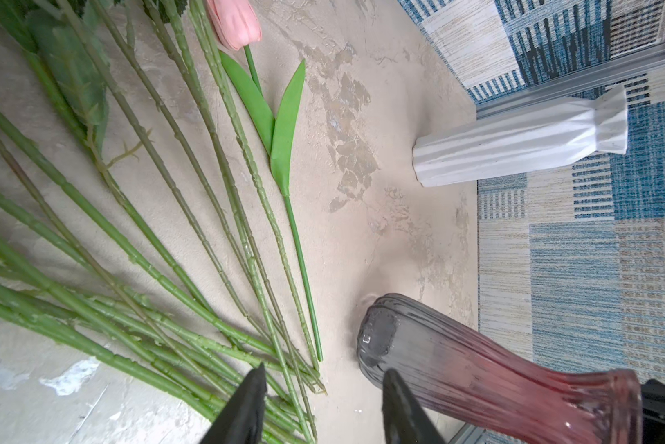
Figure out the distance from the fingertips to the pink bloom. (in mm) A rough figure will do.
231 mm
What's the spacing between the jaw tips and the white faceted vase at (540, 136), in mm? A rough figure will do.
392 mm
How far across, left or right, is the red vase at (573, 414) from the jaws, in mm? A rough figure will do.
right: 190 mm
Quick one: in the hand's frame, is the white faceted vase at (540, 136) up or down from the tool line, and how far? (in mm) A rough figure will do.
up: 31 mm
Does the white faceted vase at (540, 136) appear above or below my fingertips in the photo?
above
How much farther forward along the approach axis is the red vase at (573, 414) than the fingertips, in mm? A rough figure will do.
66 mm
